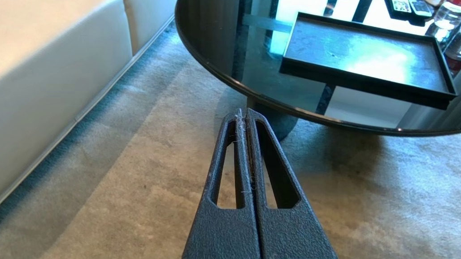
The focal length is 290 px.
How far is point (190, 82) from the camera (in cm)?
129.3
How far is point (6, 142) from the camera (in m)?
0.685
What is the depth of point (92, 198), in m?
0.889
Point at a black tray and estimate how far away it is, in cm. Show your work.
Location: (384, 62)
Edges: (288, 40), (450, 75)
Apparent size = √((450 − 288)² + (75 − 40)²) = 166 px
Real size ≈ 35.8 cm
Distance from the camera = focal length × real size ÷ apparent size = 290 × 35.8 ÷ 166 = 62.5 cm
